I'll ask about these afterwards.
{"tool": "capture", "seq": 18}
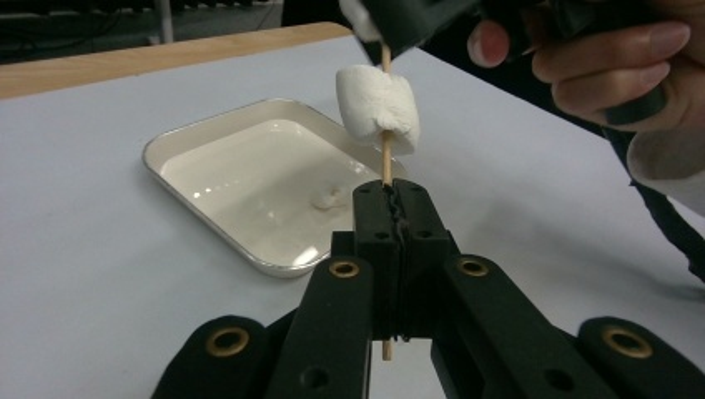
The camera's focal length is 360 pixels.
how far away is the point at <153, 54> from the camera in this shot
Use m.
~0.414 m
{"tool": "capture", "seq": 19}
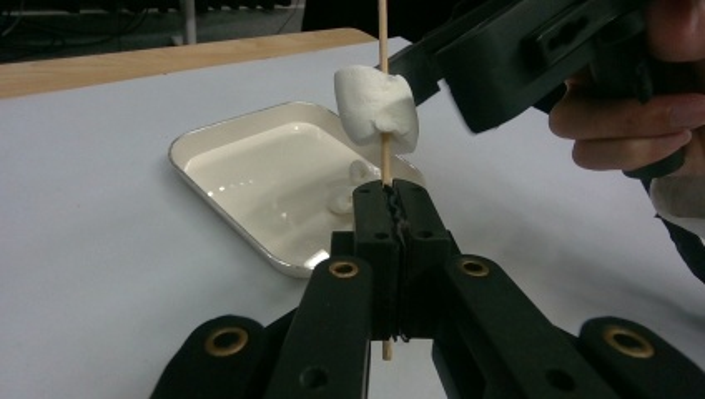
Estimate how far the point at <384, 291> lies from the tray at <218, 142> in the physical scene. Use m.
~0.240 m
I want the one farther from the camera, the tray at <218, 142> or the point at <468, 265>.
the tray at <218, 142>
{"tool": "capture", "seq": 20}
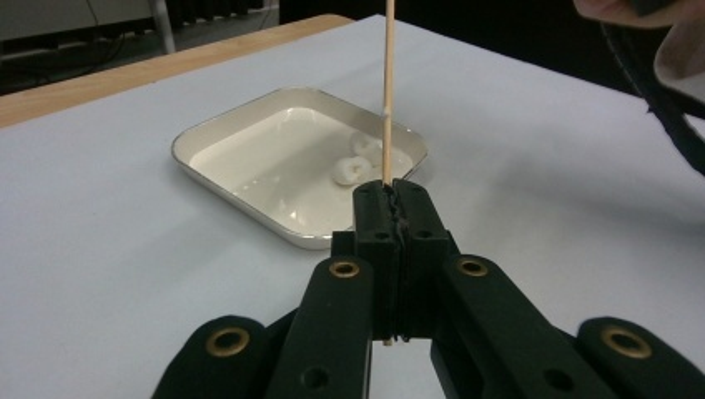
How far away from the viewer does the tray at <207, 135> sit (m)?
~0.277 m
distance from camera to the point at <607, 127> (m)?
~0.390 m
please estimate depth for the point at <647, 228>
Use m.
~0.271 m
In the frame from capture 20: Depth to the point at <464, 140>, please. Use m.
~0.335 m
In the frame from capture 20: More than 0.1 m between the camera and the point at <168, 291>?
yes
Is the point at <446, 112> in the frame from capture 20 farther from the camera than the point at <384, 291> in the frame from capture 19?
yes
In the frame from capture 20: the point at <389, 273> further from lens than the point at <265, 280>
no
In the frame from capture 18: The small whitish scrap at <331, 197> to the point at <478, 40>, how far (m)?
~0.144 m
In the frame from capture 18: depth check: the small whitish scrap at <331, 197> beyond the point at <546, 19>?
yes
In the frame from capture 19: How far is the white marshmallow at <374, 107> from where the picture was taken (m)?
~0.140 m
